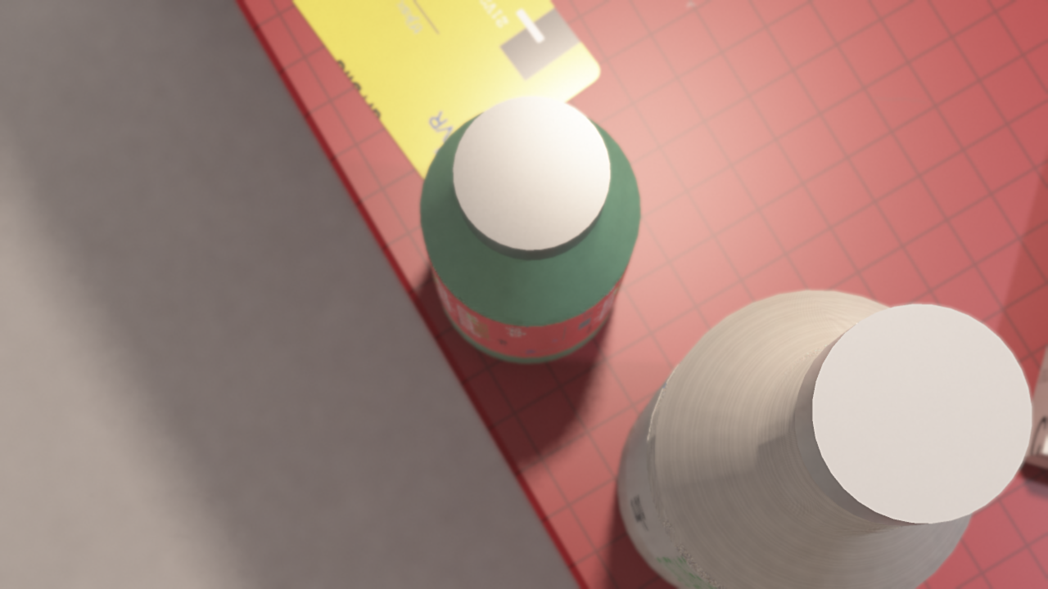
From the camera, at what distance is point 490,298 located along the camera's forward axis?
16.05 inches

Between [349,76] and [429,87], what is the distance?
21mm

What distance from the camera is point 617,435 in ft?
1.64

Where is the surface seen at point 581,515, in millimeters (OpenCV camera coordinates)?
(15, 56, 496)

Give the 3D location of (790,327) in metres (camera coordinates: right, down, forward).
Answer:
(0.046, 0.006, 0.340)

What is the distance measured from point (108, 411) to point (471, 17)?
2.204 ft

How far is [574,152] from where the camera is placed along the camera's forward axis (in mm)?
377

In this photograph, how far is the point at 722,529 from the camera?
0.34 m

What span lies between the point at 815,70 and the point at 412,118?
0.346ft

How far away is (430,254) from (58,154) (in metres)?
0.78

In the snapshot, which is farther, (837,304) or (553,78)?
(553,78)

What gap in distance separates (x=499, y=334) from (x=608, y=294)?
1.27 inches

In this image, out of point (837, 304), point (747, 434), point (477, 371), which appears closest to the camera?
point (747, 434)

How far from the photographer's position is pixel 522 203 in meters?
0.38

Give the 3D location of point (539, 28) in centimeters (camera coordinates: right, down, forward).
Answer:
(0.4, -6.9, 51.2)

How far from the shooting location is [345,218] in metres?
1.15

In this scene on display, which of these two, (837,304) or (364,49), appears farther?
(364,49)

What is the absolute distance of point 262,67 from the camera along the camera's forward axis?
1.16 m

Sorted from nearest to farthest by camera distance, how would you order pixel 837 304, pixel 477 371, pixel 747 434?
pixel 747 434 < pixel 837 304 < pixel 477 371

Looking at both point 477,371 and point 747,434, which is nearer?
point 747,434

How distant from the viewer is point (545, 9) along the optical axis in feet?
1.68

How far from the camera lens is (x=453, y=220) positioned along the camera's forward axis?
1.307 feet

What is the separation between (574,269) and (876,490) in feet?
0.46
